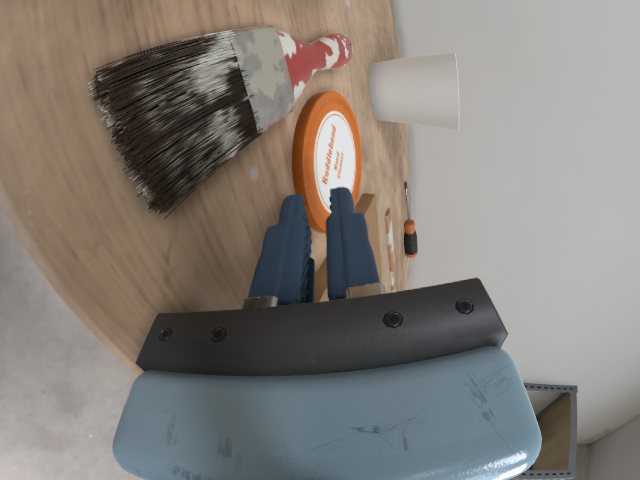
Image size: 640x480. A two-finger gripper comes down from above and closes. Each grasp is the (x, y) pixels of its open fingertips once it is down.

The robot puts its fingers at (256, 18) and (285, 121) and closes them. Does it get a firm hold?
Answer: Yes

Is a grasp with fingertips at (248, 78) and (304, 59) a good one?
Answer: No

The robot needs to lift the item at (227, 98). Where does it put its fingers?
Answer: [[267, 17], [293, 115]]

